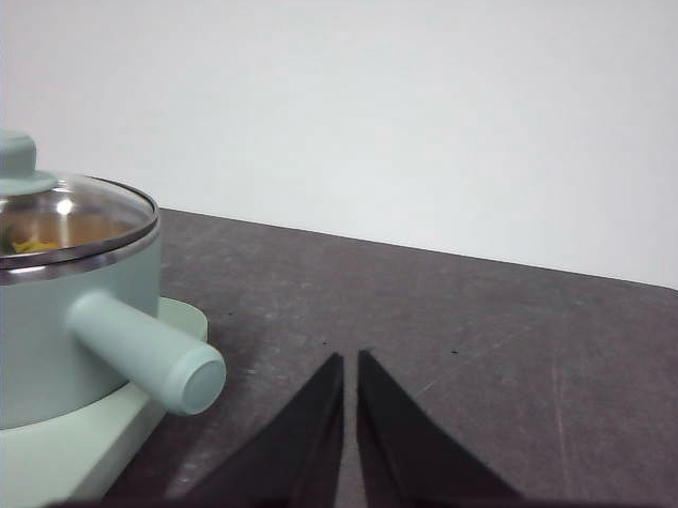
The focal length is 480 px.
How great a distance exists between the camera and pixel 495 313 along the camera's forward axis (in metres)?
0.564

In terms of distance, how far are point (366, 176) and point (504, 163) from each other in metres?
0.199

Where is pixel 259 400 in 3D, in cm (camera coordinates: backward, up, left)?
(-37.2, -11.3, 6.1)

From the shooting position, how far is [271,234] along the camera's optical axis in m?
0.726

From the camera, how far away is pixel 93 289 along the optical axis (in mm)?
245

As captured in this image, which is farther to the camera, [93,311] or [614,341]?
[614,341]

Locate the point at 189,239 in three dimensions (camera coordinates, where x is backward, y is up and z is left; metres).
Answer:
(-0.673, 0.021, 0.207)

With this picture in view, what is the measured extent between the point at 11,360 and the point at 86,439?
0.172ft

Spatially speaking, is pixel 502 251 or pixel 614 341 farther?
pixel 502 251

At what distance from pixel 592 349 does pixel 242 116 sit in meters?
0.555

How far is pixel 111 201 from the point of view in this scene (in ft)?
1.082

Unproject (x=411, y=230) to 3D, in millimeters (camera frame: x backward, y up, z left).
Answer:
(-742, 36, -112)

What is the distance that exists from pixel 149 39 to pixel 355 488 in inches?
26.20

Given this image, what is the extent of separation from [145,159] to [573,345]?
658 millimetres

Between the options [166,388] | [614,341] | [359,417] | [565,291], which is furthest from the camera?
[565,291]

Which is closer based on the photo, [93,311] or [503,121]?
[93,311]

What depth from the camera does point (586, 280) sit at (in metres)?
0.704

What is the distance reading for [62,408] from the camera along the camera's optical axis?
0.255m

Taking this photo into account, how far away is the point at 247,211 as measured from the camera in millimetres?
773

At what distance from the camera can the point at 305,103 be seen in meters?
0.697

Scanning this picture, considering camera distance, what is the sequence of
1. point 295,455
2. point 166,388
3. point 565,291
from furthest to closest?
point 565,291
point 166,388
point 295,455

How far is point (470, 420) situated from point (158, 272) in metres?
0.257

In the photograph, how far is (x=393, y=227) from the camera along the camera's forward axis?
2.444 feet
